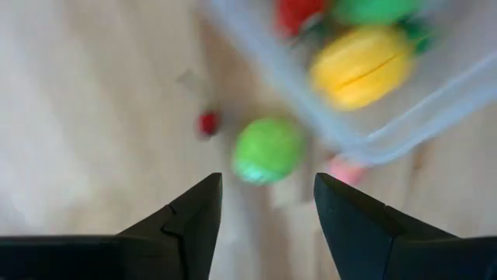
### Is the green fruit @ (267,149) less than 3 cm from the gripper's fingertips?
No.

